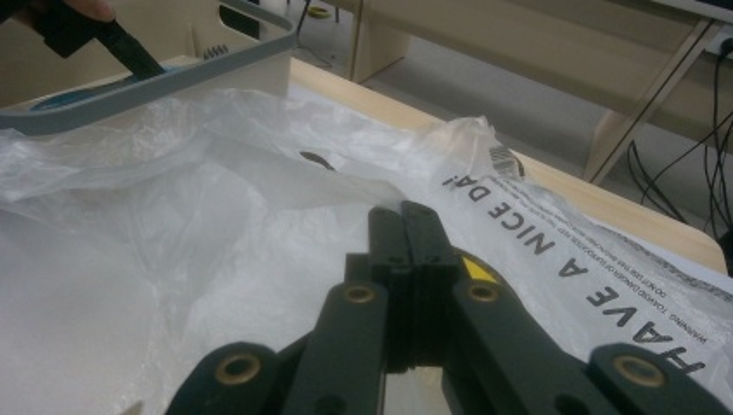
**From this vantage point, how far off is the point at x=158, y=45?**
About 44.8 centimetres

**How far is the bag near x=215, y=225 located from the point at x=704, y=108?**
About 164.4 centimetres

**distance from the point at x=172, y=64 to the point at x=158, y=45?**
About 2.4 centimetres

